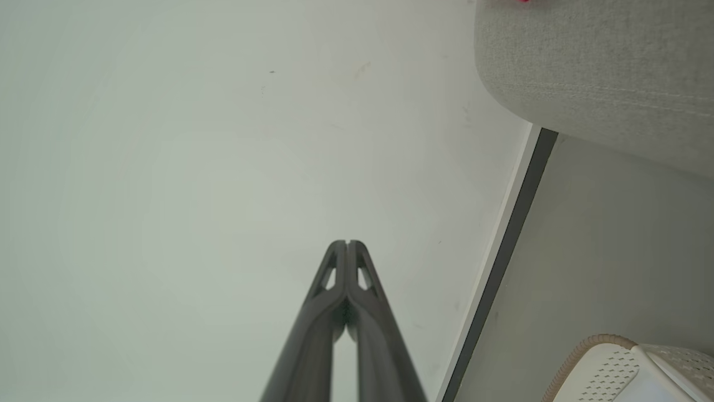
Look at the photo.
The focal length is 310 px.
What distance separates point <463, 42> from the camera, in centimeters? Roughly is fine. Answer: About 58cm
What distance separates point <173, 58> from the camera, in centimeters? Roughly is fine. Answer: About 56cm
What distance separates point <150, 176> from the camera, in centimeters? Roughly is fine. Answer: About 62cm
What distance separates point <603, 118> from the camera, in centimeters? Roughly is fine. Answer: About 22cm
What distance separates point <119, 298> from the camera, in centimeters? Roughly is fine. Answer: About 72cm
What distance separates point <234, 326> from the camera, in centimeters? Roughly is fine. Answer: About 77cm
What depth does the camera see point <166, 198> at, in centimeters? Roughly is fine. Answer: About 64cm
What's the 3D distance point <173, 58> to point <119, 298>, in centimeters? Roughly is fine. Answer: About 59cm
